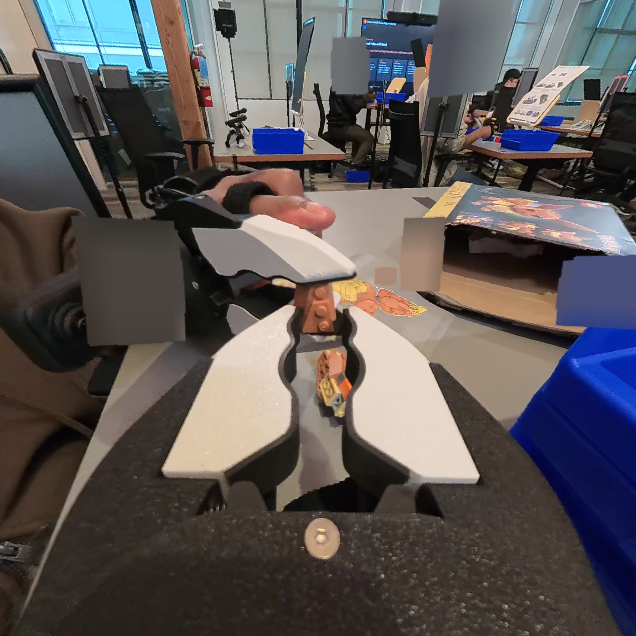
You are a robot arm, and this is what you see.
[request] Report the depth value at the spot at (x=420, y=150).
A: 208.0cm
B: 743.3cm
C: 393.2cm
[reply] A
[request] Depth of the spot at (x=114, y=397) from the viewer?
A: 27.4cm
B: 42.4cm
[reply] A
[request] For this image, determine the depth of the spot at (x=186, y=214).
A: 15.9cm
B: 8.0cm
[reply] A
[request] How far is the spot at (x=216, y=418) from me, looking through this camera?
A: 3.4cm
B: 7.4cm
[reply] B
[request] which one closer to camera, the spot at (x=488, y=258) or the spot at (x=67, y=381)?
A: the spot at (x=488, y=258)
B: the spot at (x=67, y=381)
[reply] B
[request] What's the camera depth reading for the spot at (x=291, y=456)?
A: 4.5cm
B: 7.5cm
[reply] B
